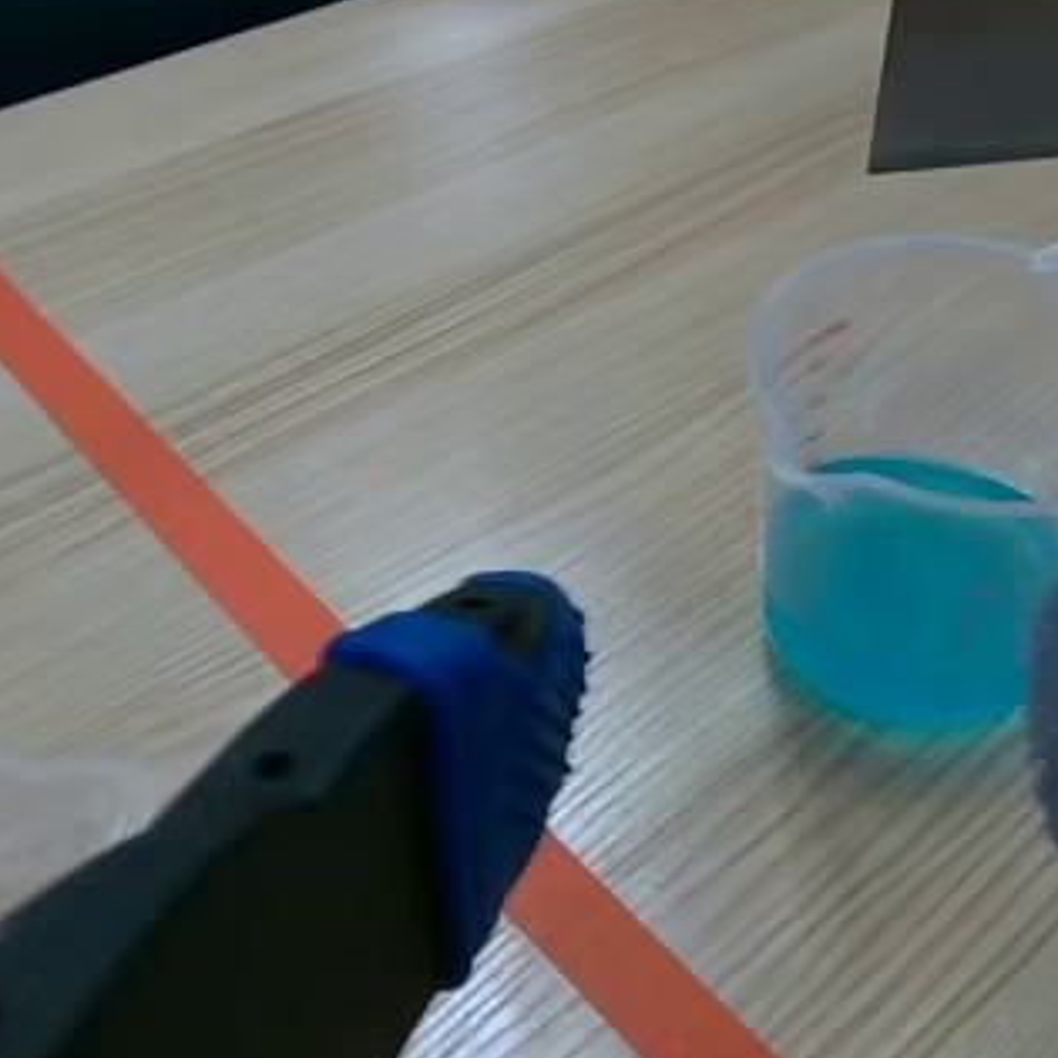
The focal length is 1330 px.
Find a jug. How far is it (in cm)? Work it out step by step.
Position in the image: (979, 401)
Edge pixels: (976, 236), (999, 715)
Span in pixels = √((999 − 976)² + (715 − 236)²) = 480 px
True span ≈ 11.1 cm
Distance from the camera = focal length × true span / span in pixels = 1330 × 11.1 / 480 = 30.8 cm
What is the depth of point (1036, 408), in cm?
32.2
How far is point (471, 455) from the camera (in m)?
0.38
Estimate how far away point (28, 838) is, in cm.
20.4
